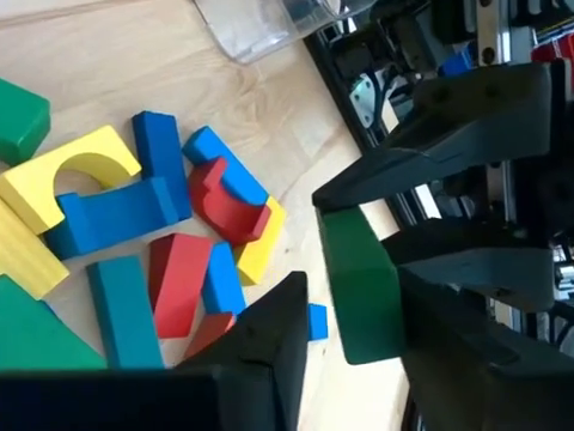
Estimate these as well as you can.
true distance pixel [541, 297] to pixel [158, 35]: 29.4 centimetres
pixel [162, 253] or pixel [158, 35] farther away: pixel [158, 35]
pixel [242, 232] or pixel [569, 202] in front: pixel [569, 202]
pixel [402, 143] depth: 14.1 centimetres
pixel [428, 178] observed depth: 13.0 centimetres
depth at pixel [541, 297]: 14.3 centimetres
measured distance pixel [242, 232] to pixel [162, 253]: 6.8 centimetres
